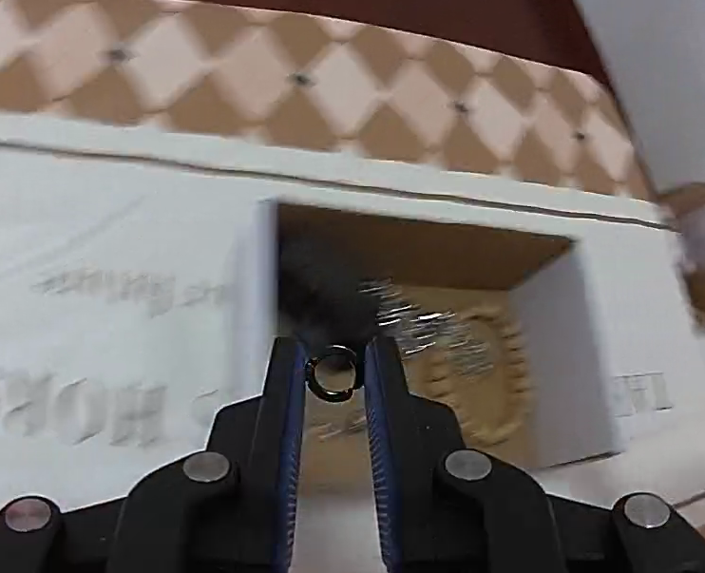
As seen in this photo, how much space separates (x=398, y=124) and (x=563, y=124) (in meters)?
0.16

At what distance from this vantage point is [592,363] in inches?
11.35

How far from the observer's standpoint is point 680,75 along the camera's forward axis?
3.179 ft

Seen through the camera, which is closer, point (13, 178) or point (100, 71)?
point (13, 178)

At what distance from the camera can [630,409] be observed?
1.199 ft

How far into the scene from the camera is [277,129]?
342 mm

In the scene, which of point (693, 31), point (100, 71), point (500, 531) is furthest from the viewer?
point (693, 31)

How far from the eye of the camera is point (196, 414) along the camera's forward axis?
0.27m

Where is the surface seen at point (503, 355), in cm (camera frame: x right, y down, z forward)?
(9.0, 4.3, 34.1)

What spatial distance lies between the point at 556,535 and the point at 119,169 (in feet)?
0.95

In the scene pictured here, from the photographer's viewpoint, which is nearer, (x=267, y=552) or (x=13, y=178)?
(x=267, y=552)

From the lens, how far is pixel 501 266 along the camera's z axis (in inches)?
12.79

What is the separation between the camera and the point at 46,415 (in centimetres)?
24.0

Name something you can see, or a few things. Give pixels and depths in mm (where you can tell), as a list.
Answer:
- white cloth (42, 316): 255 mm
- open cardboard box (555, 364): 317 mm
- small black ring (332, 375)
- wooden bead bracelet (479, 383)
- black watch (317, 293): 260 mm
- table (232, 60): 348 mm

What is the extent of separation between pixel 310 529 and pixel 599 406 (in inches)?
6.17

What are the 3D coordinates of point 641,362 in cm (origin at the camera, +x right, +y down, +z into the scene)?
(20.8, 6.1, 38.4)

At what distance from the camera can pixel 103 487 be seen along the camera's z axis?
24.0cm

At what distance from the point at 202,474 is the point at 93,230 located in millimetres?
237
